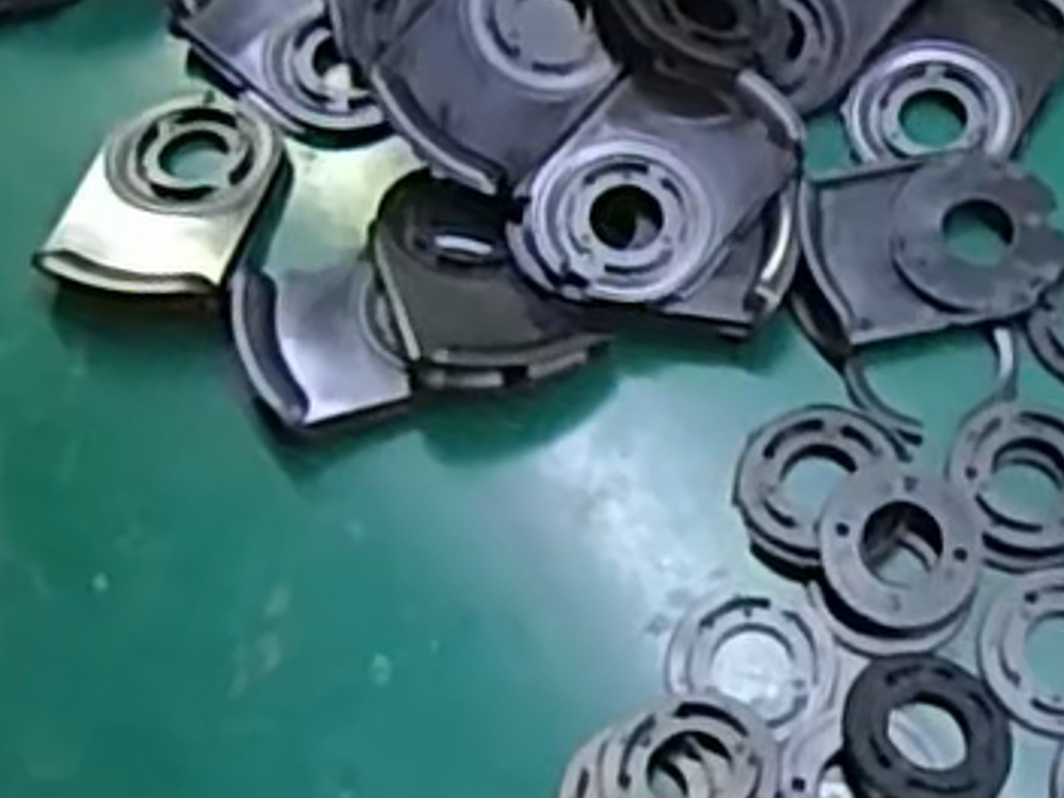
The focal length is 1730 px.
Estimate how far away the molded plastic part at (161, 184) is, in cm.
52.9
